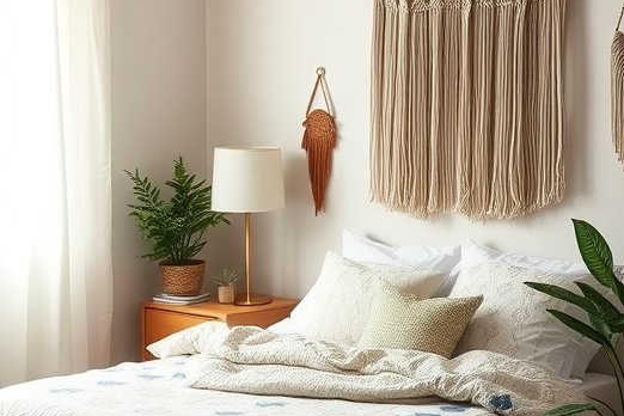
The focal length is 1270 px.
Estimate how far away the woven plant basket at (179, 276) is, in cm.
527.3
